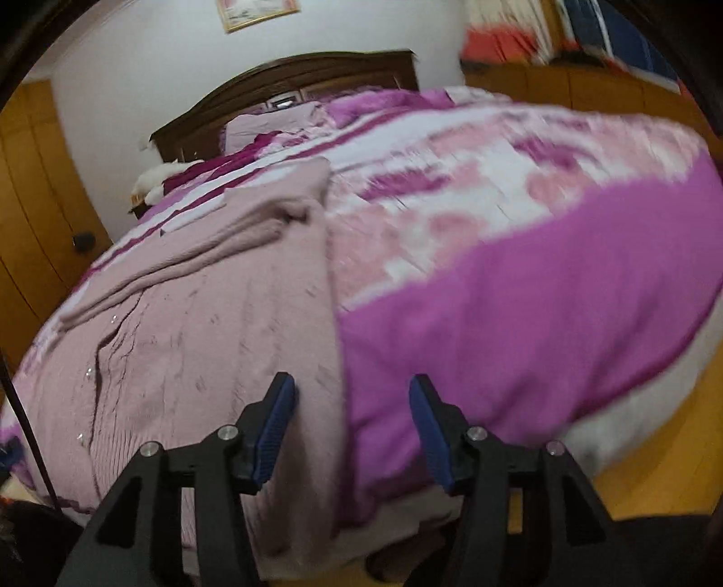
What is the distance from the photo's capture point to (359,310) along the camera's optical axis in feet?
0.479

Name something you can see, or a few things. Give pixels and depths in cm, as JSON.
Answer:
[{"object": "dark wooden headboard", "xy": [289, 77], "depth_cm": 141.5}]

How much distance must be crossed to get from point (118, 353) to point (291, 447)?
199 millimetres

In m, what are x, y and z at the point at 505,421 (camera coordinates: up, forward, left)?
(-0.048, 0.099, -0.067)

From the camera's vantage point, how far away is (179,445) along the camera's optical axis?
0.109 meters

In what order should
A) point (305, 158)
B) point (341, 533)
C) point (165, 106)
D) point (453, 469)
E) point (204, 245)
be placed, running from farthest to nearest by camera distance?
point (165, 106)
point (305, 158)
point (204, 245)
point (341, 533)
point (453, 469)

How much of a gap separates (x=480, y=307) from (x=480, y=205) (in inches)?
3.69

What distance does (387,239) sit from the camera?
0.596 feet

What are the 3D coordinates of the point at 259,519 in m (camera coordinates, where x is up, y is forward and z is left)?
(-0.081, 0.080, 0.035)

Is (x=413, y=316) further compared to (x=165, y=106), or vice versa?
(x=165, y=106)

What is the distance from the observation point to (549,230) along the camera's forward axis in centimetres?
13.1

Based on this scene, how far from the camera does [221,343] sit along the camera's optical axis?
5.96 inches

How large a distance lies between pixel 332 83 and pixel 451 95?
52.54 inches

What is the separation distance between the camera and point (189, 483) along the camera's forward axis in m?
0.062

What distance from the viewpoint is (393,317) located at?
137 millimetres

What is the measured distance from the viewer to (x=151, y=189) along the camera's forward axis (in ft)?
4.863

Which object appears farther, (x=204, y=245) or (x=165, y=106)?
(x=165, y=106)

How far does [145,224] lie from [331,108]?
0.791 meters
